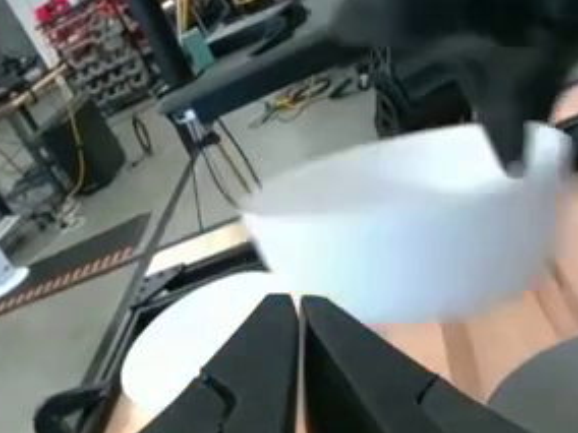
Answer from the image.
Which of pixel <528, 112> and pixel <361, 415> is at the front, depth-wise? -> pixel <361, 415>
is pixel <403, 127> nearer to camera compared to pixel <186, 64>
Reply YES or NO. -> YES
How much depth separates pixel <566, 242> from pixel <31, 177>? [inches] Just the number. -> 144.8
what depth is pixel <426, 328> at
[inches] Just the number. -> 20.0
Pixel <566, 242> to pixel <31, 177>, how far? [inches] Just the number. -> 163.5
